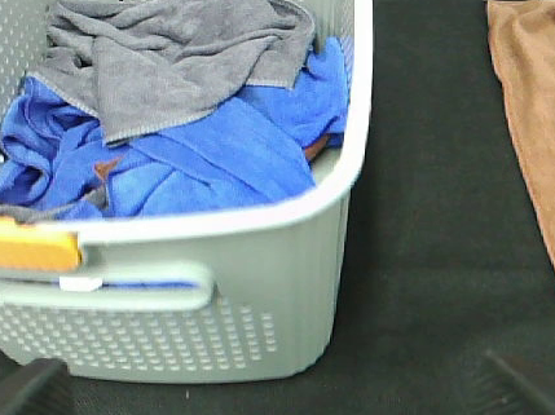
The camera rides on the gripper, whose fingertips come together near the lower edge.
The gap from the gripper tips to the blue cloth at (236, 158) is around 33.9 centimetres.
